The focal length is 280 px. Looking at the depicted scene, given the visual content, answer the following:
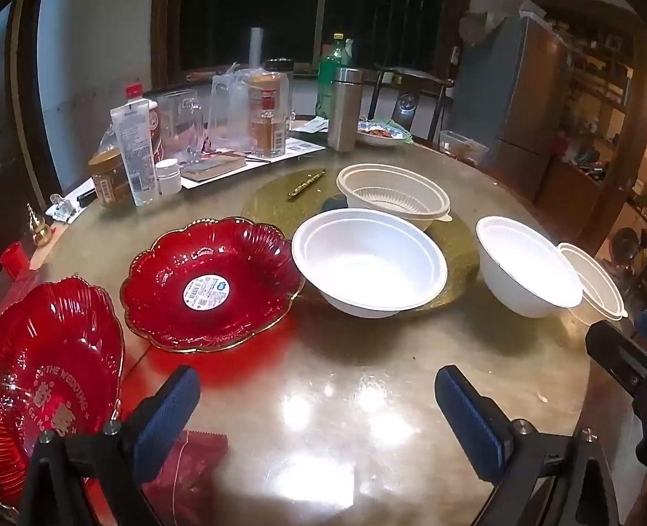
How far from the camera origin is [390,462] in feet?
0.545

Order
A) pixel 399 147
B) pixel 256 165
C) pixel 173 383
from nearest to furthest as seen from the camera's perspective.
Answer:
pixel 173 383, pixel 256 165, pixel 399 147

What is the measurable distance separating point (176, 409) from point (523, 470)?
110mm

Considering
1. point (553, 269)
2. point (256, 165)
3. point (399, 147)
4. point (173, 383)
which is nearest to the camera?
point (173, 383)

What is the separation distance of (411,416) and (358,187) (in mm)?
295

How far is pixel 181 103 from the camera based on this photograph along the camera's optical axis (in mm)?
376

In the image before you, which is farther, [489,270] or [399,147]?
[399,147]

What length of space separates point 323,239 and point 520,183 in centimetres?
176.8

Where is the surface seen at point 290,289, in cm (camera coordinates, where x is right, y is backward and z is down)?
(-2.7, -22.4, 2.1)

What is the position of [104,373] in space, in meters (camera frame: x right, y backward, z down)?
(-0.175, -0.160, 0.084)

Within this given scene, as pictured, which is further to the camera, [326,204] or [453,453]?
[326,204]

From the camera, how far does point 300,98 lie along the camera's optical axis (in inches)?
56.29

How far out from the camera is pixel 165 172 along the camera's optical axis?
354 mm

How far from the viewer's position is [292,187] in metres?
0.417

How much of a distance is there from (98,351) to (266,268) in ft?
0.571

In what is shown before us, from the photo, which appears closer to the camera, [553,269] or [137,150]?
[553,269]

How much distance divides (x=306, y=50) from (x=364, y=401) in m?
1.741

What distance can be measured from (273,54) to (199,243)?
5.107 ft

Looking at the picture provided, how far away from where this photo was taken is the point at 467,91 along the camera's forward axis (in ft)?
4.415

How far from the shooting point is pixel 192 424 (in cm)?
17.2

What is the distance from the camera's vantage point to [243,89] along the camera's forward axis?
42.9cm

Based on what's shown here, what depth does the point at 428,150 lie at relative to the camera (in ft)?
2.437

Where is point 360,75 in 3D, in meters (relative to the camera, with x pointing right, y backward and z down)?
(0.076, -0.473, -0.381)
